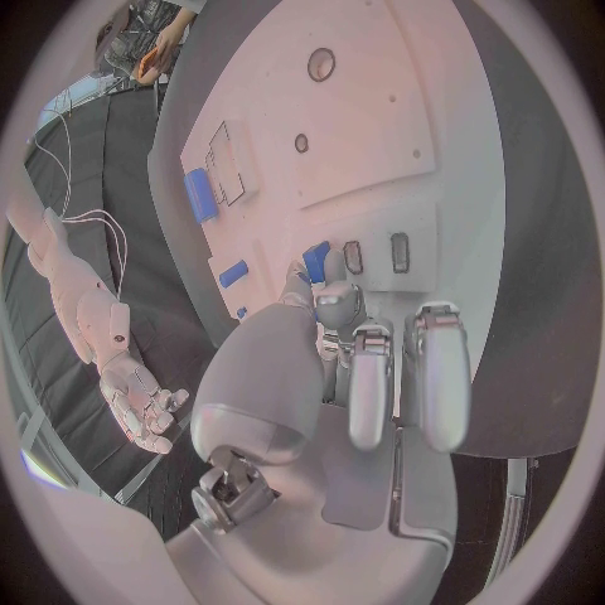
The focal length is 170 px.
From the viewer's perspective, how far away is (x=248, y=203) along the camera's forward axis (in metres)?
0.177

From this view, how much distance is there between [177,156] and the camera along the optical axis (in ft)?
0.777

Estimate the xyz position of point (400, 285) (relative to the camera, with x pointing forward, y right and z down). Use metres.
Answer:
(0.118, 0.071, -0.011)

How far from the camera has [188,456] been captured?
2.362 ft

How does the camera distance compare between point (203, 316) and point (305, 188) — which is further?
point (203, 316)

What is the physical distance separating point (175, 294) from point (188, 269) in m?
0.624

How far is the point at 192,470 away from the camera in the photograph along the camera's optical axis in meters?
0.646

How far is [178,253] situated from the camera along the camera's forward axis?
443 mm

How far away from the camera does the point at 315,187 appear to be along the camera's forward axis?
4.78 inches

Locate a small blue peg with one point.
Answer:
(316, 261)

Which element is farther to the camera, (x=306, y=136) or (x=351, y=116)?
(x=306, y=136)

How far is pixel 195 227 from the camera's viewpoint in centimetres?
30.0

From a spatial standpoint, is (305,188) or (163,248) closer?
(305,188)

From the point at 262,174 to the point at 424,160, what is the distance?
0.460 feet

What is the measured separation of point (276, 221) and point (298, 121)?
0.264 feet

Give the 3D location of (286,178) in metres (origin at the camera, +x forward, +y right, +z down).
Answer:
(0.134, -0.016, -0.088)

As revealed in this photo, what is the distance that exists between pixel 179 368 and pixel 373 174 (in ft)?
4.257

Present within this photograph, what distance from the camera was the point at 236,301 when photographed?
0.279m
